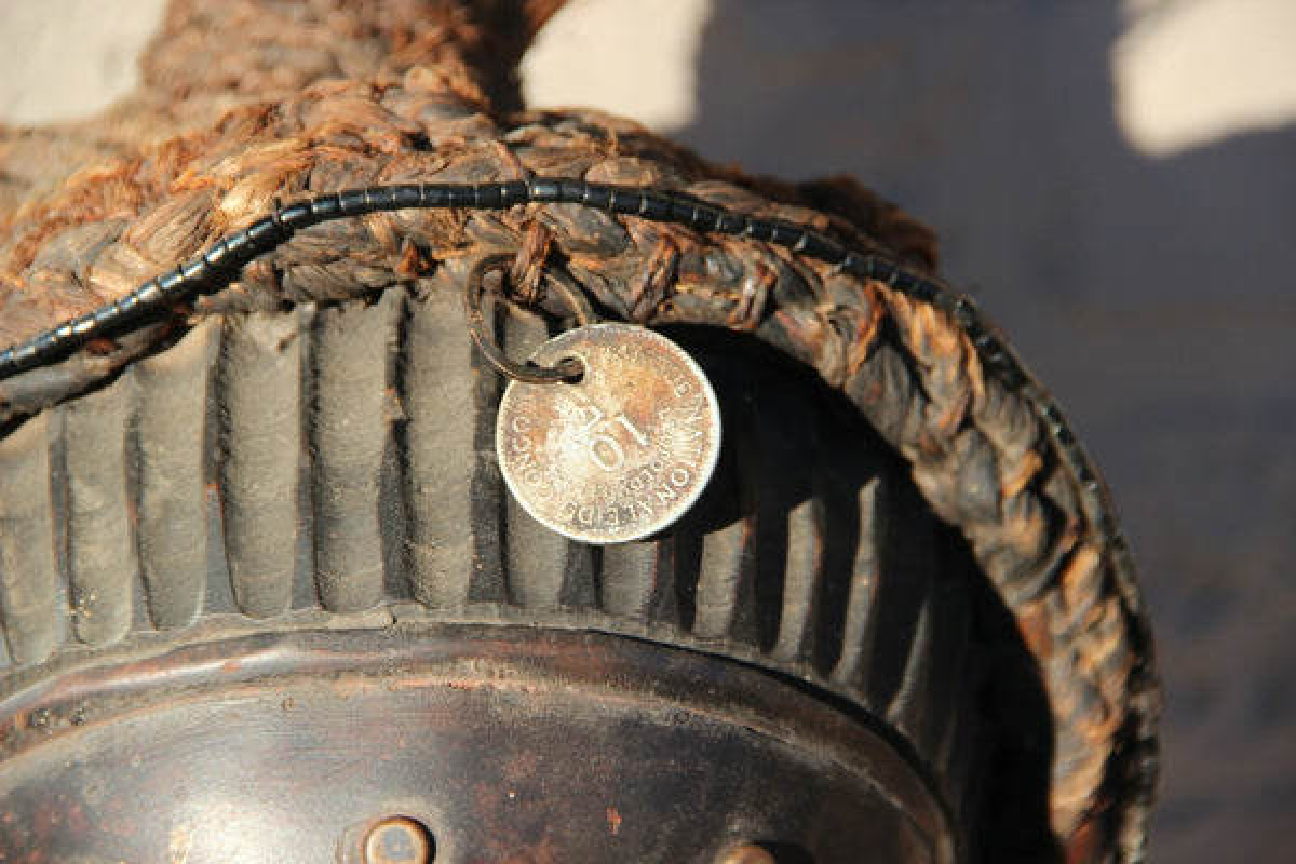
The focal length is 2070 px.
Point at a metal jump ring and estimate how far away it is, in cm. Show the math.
Pixel: (495, 351)
Edges: (469, 275), (579, 376)
Span in pixels = sqrt((579 - 469)^2 + (376 - 275)^2) = 149 px
True span: about 2.0 cm
Depth = focal length * true span / span in pixels = 2070 * 2.0 / 149 = 27.8 cm
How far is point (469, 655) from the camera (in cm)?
27.3
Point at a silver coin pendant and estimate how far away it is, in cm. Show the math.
Pixel: (610, 435)
Edges: (519, 502), (700, 368)
Span in pixels = sqrt((700 - 519)^2 + (502 - 368)^2) = 225 px
True span: about 3.0 cm
Depth = focal length * true span / span in pixels = 2070 * 3.0 / 225 = 27.6 cm
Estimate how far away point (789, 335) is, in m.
0.29
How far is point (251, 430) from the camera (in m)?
0.29
